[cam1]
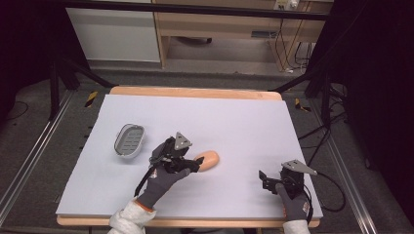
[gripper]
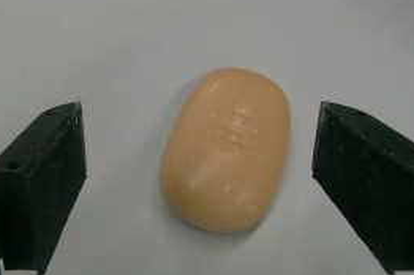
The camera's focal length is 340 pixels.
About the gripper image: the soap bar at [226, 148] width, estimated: 6 cm.
